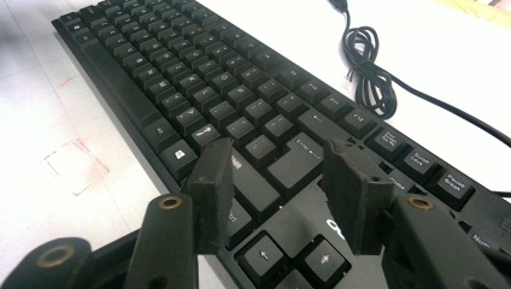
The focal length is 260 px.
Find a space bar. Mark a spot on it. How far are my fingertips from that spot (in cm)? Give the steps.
Where the fingertips would meet: pixel (275, 159), depth: about 11.2 cm
Space bar: pixel (141, 111), depth: about 17.2 cm
Ahead = object depth - fingertip depth = 17.2 - 11.2 = 6.0 cm
Right of the fingertips: about -8.3 cm
Down from the fingertips: about -2.8 cm
Total distance = sqrt(ahead^2 + right^2 + down^2) = sqrt(6.0^2 + (-8.3)^2 + (-2.8)^2) = 10.6 cm
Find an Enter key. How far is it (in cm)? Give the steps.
Pixel: (295, 170)
Edge pixels: (286, 152), (310, 181)
Apparent size = sqrt((310 - 286)^2 + (181 - 152)^2) = 38 px
Actual size: about 2.0 cm
Depth = focal length * actual size / apparent size = 260 * 2.0 / 38 = 13.7 cm
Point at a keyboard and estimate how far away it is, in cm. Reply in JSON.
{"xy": [195, 84], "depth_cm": 18.4}
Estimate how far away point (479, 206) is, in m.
0.130
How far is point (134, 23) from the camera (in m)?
0.238
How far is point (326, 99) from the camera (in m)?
0.171
